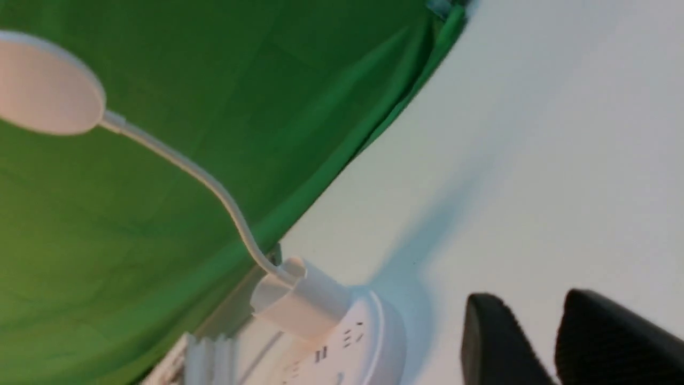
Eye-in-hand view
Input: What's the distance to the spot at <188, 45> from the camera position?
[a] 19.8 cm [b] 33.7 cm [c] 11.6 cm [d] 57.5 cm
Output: [d] 57.5 cm
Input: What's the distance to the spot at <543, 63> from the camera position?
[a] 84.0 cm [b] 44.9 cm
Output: [b] 44.9 cm
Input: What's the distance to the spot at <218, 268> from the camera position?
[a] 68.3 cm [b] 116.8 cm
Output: [a] 68.3 cm
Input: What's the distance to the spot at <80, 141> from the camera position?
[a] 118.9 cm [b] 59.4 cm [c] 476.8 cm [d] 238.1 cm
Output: [b] 59.4 cm
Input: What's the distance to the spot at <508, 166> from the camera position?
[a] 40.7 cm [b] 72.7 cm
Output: [a] 40.7 cm
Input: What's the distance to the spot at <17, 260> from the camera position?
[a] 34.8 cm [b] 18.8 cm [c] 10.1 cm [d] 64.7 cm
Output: [d] 64.7 cm
